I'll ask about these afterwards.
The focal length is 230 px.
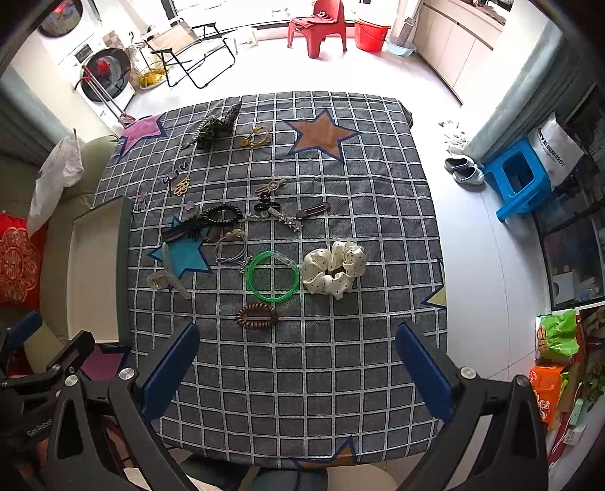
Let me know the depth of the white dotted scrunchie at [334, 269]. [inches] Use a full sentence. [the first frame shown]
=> Seen from the camera, the white dotted scrunchie at [334, 269] lies at a depth of 13.0 in.
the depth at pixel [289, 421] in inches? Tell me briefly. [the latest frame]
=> Pixel [289, 421] is at a depth of 11.4 in.
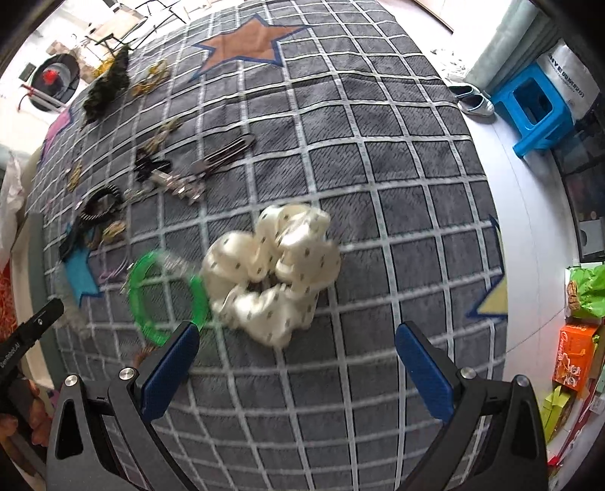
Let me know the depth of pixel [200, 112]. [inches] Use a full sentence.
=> In this image, the depth of pixel [200, 112] is roughly 6.9 in.
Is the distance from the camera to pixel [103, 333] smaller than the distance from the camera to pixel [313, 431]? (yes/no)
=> no
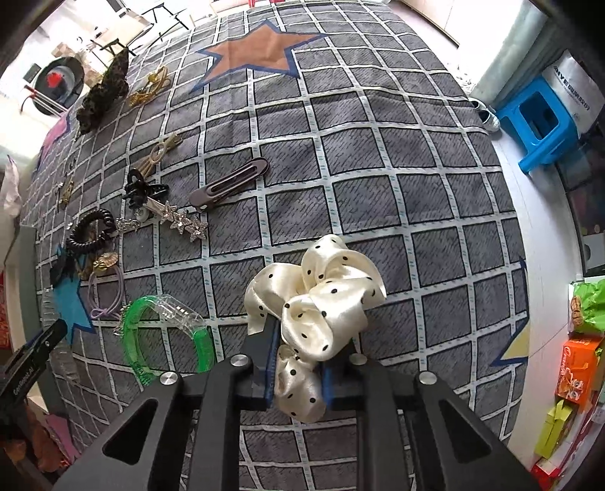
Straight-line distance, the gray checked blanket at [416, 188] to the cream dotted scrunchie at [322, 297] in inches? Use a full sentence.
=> As the crow flies, the gray checked blanket at [416, 188] to the cream dotted scrunchie at [322, 297] is 4.1 in.
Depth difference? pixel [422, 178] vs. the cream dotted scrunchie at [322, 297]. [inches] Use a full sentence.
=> The depth gap between the cream dotted scrunchie at [322, 297] and the farther pixel [422, 178] is 1.9 in.
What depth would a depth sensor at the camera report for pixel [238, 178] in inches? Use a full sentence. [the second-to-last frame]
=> Relative to the camera, pixel [238, 178] sits at a depth of 6.5 in.
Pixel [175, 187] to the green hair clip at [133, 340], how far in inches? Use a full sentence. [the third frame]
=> Between pixel [175, 187] and the green hair clip at [133, 340], the distance is 4.9 in.
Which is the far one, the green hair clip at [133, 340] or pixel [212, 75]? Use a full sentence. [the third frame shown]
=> Of the green hair clip at [133, 340] and pixel [212, 75], the one sitting further away is pixel [212, 75].
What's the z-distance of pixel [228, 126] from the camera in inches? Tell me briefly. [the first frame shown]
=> Pixel [228, 126] has a depth from the camera of 15.4 in.
